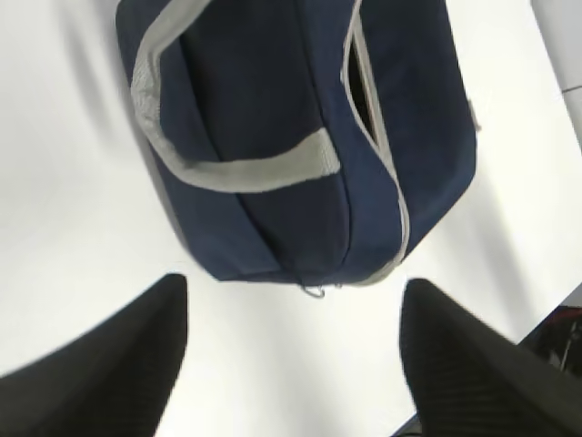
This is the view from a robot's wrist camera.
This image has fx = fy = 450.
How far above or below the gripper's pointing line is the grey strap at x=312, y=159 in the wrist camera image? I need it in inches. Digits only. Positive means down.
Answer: -0.7
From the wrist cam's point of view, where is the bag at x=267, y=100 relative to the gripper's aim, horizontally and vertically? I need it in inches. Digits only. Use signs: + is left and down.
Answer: [+0.6, -1.6]
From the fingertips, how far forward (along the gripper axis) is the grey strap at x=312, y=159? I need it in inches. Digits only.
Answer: 4.0
